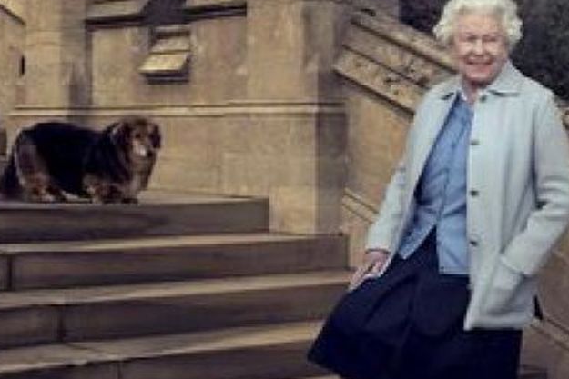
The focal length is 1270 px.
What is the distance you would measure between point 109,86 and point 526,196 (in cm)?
574

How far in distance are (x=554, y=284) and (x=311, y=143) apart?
1.90 metres

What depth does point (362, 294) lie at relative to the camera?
509 cm

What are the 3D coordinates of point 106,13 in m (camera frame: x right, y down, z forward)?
(-1.39, -1.38, 9.97)

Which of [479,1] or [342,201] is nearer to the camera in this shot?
[479,1]

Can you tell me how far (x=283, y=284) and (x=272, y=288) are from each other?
0.15m

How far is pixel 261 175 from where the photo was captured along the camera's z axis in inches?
332

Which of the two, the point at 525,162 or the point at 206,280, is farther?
the point at 206,280

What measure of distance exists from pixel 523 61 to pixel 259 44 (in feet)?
11.9

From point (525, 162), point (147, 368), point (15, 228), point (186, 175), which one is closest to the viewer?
point (525, 162)

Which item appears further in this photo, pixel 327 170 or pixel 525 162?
pixel 327 170

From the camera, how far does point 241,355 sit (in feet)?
20.4

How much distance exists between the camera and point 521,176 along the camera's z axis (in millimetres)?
4806

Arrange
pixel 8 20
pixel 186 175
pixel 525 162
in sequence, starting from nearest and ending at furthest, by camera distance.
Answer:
pixel 525 162
pixel 186 175
pixel 8 20

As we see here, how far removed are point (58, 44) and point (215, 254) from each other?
3.48 m

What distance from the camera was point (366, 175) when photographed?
7924 millimetres

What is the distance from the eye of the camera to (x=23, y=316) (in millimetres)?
6088

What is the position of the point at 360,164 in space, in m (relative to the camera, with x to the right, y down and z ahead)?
(0.47, -0.15, 7.96)

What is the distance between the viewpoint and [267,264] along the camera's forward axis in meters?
7.61

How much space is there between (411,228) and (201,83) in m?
4.16

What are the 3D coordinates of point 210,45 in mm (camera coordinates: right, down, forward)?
(-518, -1007, 8943)

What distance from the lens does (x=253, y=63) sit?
847 cm

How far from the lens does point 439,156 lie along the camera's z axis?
5078 mm
